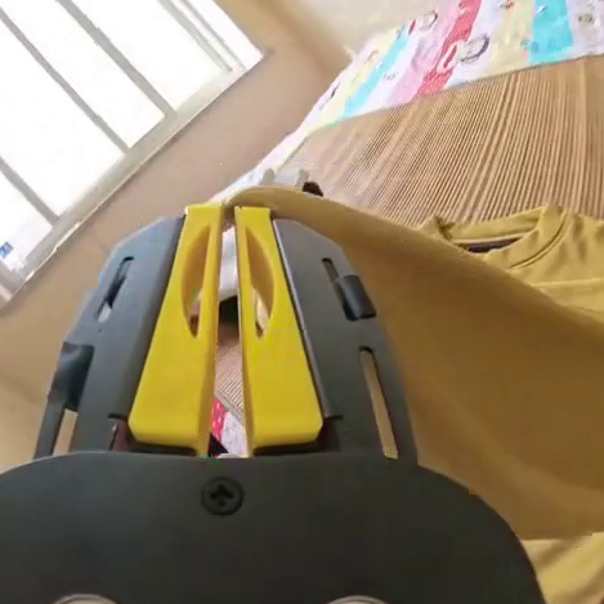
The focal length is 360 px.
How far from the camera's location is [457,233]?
63.3cm

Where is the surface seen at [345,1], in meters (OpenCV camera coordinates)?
(0.353, -1.689, 1.629)

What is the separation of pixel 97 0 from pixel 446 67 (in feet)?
7.233

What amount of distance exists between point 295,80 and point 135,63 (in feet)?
3.499

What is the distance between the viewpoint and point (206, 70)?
2.026 meters

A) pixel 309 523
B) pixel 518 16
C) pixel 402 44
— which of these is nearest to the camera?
pixel 309 523

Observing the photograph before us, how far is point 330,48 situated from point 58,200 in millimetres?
2018

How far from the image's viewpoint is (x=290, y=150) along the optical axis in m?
1.439

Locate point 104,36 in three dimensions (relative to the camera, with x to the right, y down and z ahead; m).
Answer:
(-1.203, -1.654, 1.613)

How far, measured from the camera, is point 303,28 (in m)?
1.933

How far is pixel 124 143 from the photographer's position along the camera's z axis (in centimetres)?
187.0

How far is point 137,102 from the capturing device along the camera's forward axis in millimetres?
1859

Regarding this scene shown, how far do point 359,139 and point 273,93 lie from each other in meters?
1.183

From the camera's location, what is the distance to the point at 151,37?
1.778m

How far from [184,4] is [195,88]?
618mm

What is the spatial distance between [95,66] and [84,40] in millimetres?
206

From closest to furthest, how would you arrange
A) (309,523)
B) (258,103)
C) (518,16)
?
(309,523) < (518,16) < (258,103)

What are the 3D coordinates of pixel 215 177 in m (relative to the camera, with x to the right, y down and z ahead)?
(-0.484, -0.709, 1.928)

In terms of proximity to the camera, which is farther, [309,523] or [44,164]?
[44,164]

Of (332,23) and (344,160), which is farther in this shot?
(332,23)

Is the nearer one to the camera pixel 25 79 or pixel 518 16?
pixel 518 16

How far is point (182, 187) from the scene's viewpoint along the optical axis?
1.873m

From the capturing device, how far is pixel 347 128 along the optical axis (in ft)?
4.020
